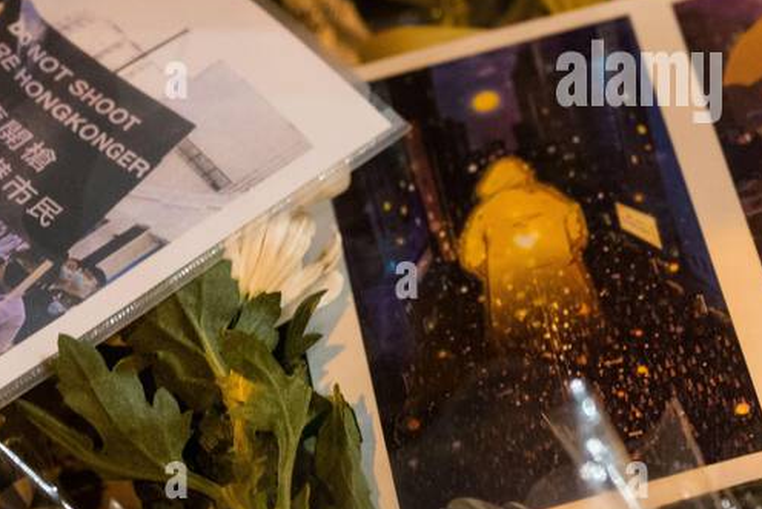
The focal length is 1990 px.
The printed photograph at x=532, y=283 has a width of 105 millimeters.
